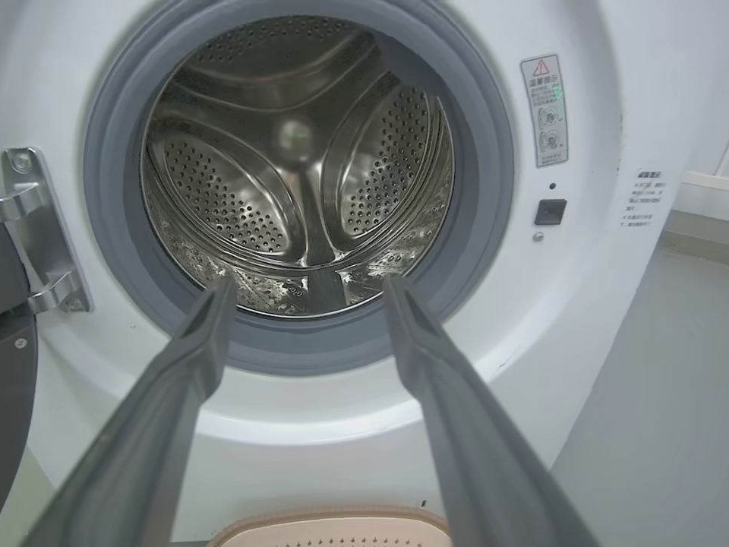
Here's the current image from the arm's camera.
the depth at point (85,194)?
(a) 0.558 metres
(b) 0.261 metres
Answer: (b) 0.261 metres
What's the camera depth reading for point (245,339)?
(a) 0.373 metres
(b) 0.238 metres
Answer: (a) 0.373 metres
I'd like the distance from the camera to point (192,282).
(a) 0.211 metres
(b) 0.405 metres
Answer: (b) 0.405 metres
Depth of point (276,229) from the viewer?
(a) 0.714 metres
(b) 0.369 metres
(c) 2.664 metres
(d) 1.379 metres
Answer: (a) 0.714 metres
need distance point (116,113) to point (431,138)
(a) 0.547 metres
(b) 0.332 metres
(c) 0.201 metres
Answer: (a) 0.547 metres
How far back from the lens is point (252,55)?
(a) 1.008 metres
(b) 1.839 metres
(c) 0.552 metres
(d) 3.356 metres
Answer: (c) 0.552 metres
